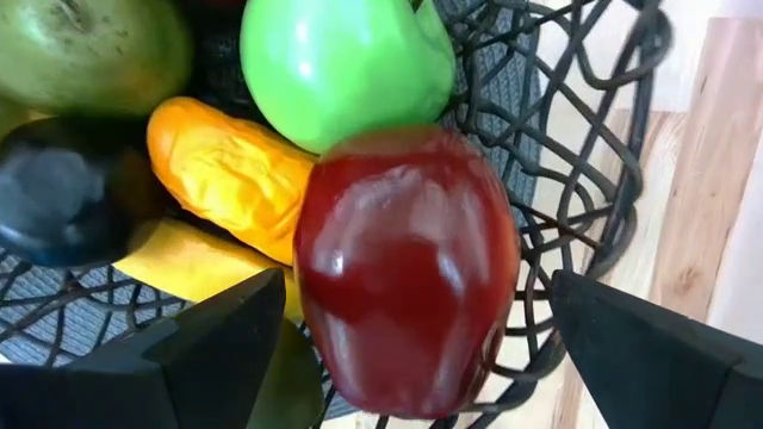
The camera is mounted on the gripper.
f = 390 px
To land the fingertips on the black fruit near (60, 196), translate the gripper 124 mm left, 17 mm up and 31 mm forward.
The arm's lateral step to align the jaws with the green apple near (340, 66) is 24 mm left.
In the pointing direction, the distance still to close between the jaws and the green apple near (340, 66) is 30 mm.
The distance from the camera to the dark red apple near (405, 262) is 101 mm.
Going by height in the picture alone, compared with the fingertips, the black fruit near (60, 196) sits higher.
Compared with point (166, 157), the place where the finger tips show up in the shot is lower.
